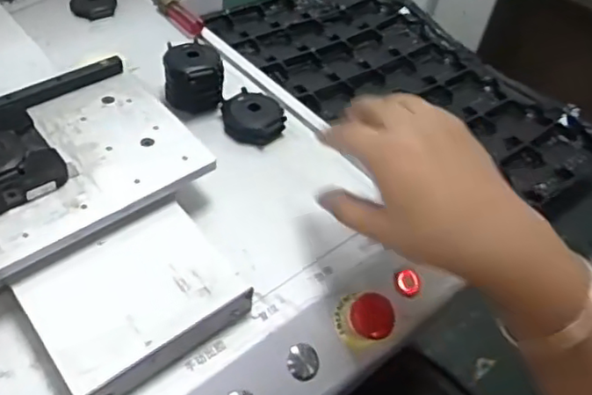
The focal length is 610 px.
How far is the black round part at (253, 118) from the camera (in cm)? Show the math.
Edge pixels: (221, 118), (286, 118)
Real size ≈ 5.7 cm
Size in pixels = 286 − 221 = 65 px
Depth = focal length × real size ÷ size in pixels = 610 × 5.7 ÷ 65 = 53.5 cm
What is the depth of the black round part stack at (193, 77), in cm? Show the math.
Edge pixels: (194, 40), (194, 114)
Real size ≈ 6.6 cm
Size in pixels = 114 − 40 = 74 px
Depth = focal length × real size ÷ size in pixels = 610 × 6.6 ÷ 74 = 54.4 cm
